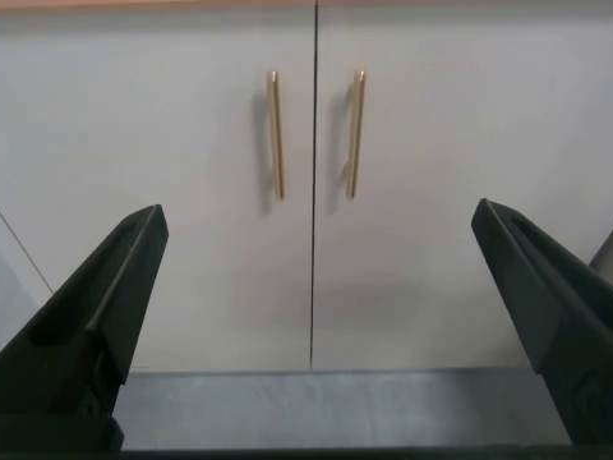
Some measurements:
Need the farther of the spot at (x=502, y=92) and the spot at (x=455, y=196) from the camera. Answer: The spot at (x=455, y=196).
Say which is nearer to the lens: the spot at (x=393, y=294) or the spot at (x=242, y=44). Answer: The spot at (x=242, y=44).
Distance of the spot at (x=38, y=41) from the lens? Round it. Answer: Roughly 0.35 metres.
Which is the more distant of the spot at (x=563, y=118) and the spot at (x=296, y=355)? Answer: The spot at (x=296, y=355).
